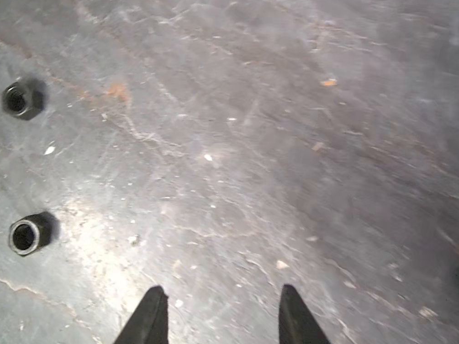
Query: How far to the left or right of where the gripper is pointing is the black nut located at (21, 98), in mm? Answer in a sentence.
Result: Measured sideways from the fingers, the position of the black nut located at (21, 98) is 134 millimetres left.
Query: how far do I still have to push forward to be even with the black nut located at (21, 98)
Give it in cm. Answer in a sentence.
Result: Along the tool axis, the black nut located at (21, 98) sits beyond the tool tip by 13.7 centimetres.
